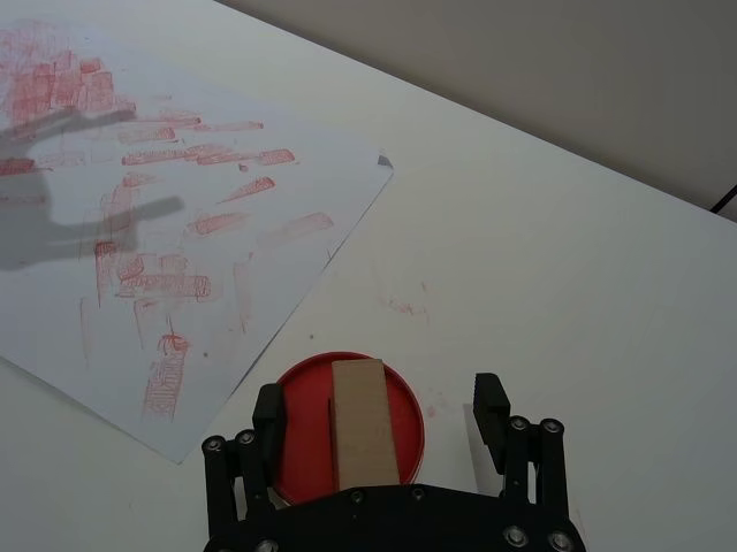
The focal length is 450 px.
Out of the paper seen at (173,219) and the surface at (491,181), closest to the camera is the paper seen at (173,219).
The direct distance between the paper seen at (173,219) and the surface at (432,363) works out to 15.2 centimetres.
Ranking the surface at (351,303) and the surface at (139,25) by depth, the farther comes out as the surface at (139,25).
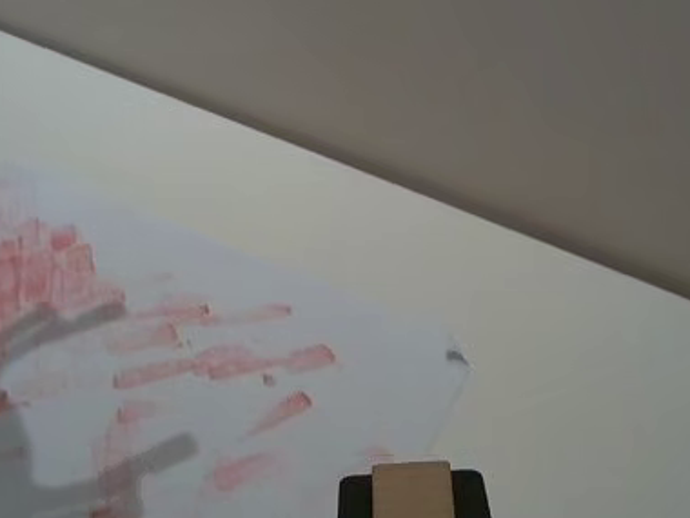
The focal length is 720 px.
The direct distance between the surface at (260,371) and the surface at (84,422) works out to 7.6 centimetres.
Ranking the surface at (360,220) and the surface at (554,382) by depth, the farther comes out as the surface at (360,220).
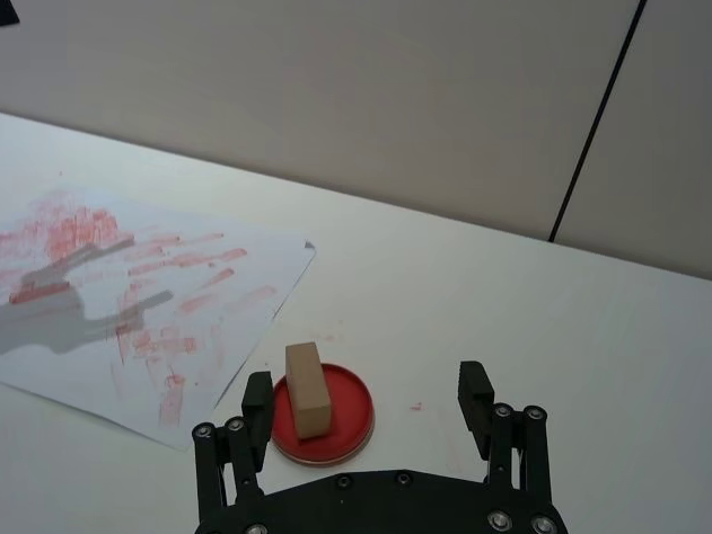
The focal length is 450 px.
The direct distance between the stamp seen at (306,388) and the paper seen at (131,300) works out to 18.5 centimetres.
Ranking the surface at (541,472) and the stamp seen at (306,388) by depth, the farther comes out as the stamp seen at (306,388).
